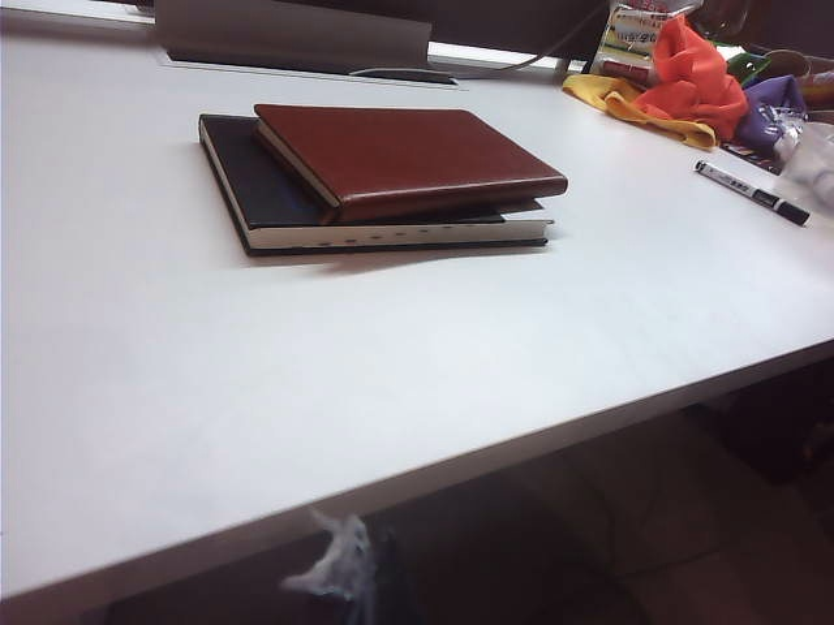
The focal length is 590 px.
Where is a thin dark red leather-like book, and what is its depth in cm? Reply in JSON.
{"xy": [381, 163], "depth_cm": 42.9}
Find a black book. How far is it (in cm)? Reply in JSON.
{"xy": [274, 211], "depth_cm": 38.2}
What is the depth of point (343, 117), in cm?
48.0
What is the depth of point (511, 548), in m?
1.12
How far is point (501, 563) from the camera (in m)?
1.09
